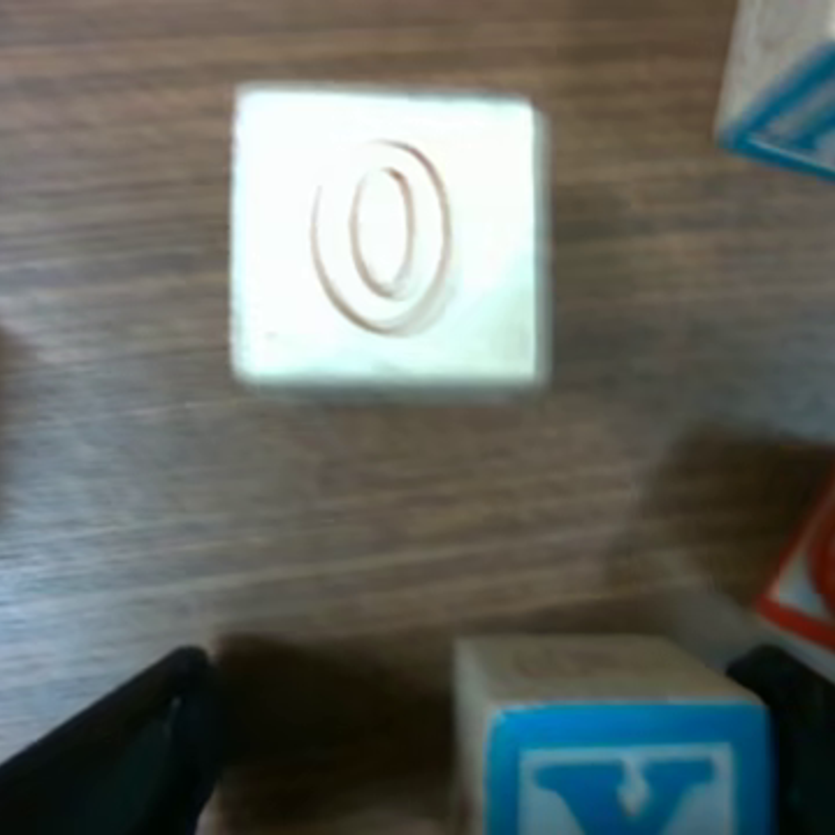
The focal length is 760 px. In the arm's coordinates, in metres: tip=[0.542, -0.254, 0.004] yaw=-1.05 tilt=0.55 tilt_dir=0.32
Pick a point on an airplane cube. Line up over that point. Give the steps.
Airplane cube: at (613, 734)
Spot straight below the gripper: (476, 685)
Gap right in the picture ≈ 0.013 m
Gap up in the picture ≈ 0.000 m
Picture right, in the arm's axes = (cos(yaw), sin(yaw)) = (cos(-1.05), sin(-1.05)) = (0.498, -0.867)
Picture up, in the arm's axes = (-sin(yaw), cos(yaw)) = (0.867, 0.498)
Move = gap right × picture right + gap up × picture up = 0.013 × (0.498, -0.867) + 0.000 × (0.867, 0.498) = (0.006, -0.011) m
New position = tip + move = (0.542, -0.254) + (0.006, -0.011) = (0.548, -0.265) m
Length of the move = √(0.006² + (-0.011)²) = 0.013 m
Lined up before the move (within 0.02 m)? 0.013 < 0.02, so yes
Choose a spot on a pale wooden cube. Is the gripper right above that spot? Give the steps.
Pale wooden cube: at (393, 177)
Spot straight below the gripper: (476, 685)
Gap right in the picture ≈ -0.011 m
Gap up in the picture ≈ 0.058 m
Picture right, in the arm's axes = (cos(yaw), sin(yaw)) = (cos(-1.05), sin(-1.05)) = (0.498, -0.867)
Picture up, in the arm's axes = (-sin(yaw), cos(yaw)) = (0.867, 0.498)
Move = gap right × picture right + gap up × picture up = -0.011 × (0.498, -0.867) + 0.058 × (0.867, 0.498) = (0.045, 0.038) m
New position = tip + move = (0.542, -0.254) + (0.045, 0.038) = (0.587, -0.216) m
Length of the move = √(0.045² + 0.038²) = 0.059 m
Lined up (within 0.02 m)? 0.059 ≥ 0.02, so no
